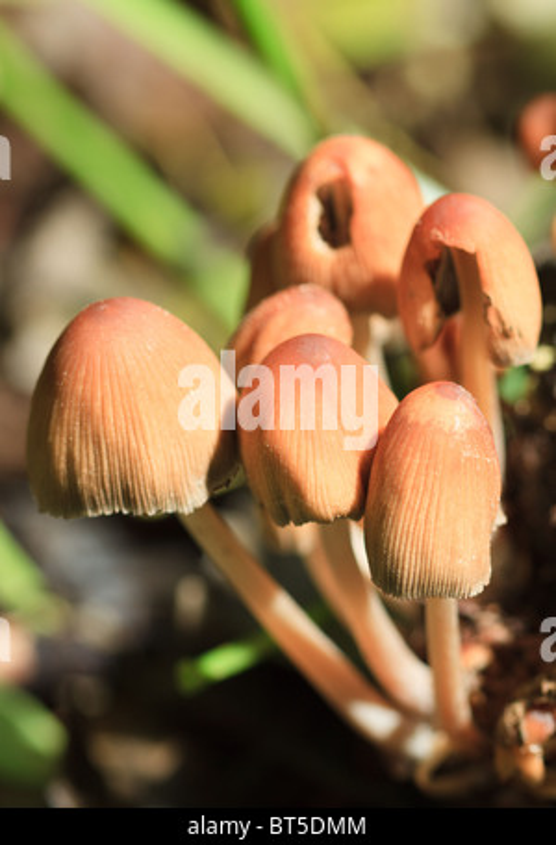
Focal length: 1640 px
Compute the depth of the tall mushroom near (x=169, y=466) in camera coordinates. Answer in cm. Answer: about 20 centimetres
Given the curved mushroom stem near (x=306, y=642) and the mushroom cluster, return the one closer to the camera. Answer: the mushroom cluster
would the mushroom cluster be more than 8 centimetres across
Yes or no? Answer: no
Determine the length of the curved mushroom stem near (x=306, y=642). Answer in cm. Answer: about 5 centimetres
